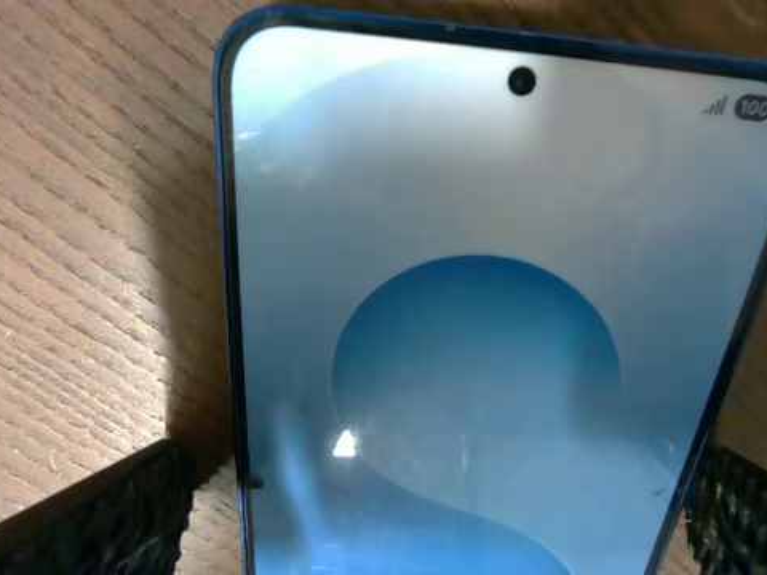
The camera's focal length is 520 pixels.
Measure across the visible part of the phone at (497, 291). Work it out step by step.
Actual size ≈ 8.2 cm
Opposite edges: (227, 291), (761, 291)
Apparent size = 761 − 227 = 534 px
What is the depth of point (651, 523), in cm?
9.4
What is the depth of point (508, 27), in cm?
6.9
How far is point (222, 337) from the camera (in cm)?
8.7
